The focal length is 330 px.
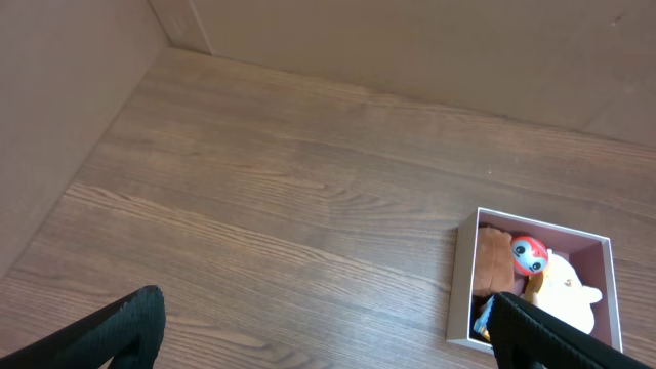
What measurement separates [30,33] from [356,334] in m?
0.669

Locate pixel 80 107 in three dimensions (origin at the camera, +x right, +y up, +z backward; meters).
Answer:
(-0.459, 0.145, -0.606)

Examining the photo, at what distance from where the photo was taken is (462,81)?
645 mm

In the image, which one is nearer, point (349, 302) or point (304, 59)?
point (349, 302)

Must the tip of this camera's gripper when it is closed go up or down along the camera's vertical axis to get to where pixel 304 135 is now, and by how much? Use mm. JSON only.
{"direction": "up", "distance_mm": 134}

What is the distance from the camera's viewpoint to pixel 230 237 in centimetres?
58.0

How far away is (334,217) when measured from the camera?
0.597m

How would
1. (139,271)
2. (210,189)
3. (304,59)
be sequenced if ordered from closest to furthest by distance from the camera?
(139,271)
(210,189)
(304,59)

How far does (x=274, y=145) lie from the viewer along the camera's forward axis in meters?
0.665

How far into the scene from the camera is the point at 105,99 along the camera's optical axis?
0.655 m

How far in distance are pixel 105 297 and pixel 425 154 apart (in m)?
0.617

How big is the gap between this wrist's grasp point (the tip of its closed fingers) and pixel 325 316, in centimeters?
46.1

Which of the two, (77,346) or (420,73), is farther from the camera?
(420,73)

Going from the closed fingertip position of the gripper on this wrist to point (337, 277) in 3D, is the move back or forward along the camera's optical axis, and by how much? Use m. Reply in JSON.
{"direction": "forward", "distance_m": 0.455}

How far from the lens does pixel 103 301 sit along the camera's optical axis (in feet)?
1.746

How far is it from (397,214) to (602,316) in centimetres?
32.1

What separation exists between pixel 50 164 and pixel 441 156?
71.4 centimetres

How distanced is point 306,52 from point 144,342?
26.85 inches

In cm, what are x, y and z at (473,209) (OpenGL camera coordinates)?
(26.0, -4.4, -60.4)

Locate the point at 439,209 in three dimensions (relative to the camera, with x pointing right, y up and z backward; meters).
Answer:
(0.198, -0.043, -0.604)

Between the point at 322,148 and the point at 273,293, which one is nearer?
the point at 273,293

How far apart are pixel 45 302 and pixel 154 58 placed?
1.750 ft

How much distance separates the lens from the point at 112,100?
0.672m

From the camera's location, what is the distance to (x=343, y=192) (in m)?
0.619

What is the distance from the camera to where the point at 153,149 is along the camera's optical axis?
66.0cm

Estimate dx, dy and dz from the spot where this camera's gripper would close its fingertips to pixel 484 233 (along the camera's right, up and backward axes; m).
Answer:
(0.234, -0.038, -0.405)

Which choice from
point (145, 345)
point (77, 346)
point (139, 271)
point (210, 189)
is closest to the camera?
point (77, 346)
